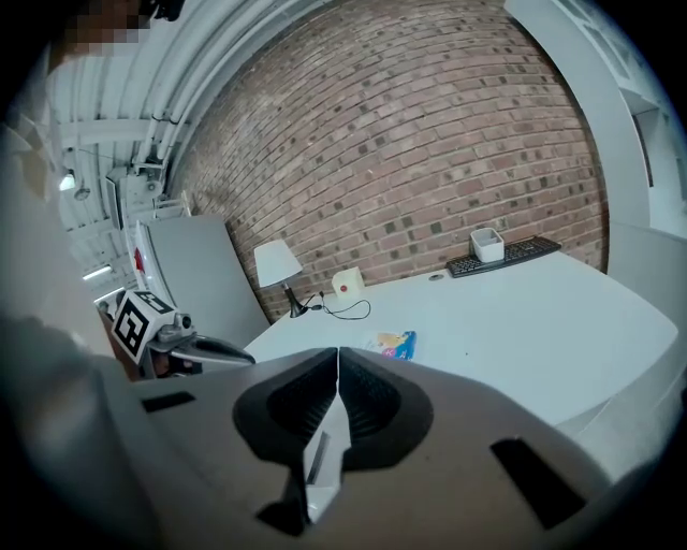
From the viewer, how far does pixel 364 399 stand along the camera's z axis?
0.239ft

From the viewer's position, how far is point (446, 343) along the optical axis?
11.24 inches

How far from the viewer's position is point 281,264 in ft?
2.179

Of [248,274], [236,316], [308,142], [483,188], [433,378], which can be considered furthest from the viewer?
[248,274]

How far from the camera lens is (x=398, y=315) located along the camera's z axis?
45.6 centimetres

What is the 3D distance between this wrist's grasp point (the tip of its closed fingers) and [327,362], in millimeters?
15

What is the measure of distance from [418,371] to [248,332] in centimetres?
116.9

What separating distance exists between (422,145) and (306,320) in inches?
33.77

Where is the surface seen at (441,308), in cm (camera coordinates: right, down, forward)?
(27.1, 10.3, 39.4)

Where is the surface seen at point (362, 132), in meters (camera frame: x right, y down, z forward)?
(0.087, -0.587, 0.563)

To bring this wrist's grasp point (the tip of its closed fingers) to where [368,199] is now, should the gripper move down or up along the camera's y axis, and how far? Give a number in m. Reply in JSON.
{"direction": "up", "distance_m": 0.361}

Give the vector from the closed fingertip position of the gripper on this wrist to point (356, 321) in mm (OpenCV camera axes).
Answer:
(57, 113, 408)

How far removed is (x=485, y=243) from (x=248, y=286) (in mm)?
1360

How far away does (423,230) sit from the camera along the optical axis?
616 millimetres

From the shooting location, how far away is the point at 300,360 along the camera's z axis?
0.270 feet

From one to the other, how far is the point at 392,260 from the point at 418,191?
31.0cm

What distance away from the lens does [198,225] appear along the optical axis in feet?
2.630

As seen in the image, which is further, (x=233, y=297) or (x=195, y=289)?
(x=233, y=297)

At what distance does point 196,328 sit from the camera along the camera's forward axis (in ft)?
2.248

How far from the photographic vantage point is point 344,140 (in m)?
0.600

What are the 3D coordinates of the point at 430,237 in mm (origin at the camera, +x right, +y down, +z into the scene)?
(369, -137, 615)

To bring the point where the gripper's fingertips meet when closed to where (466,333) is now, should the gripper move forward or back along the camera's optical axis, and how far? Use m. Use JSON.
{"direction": "forward", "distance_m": 0.173}

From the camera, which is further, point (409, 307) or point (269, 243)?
point (269, 243)

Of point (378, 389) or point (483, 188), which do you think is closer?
point (378, 389)

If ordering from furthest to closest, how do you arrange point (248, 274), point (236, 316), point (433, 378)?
point (248, 274) > point (236, 316) > point (433, 378)

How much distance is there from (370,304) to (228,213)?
117.9 cm

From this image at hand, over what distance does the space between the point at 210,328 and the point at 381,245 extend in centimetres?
102.8
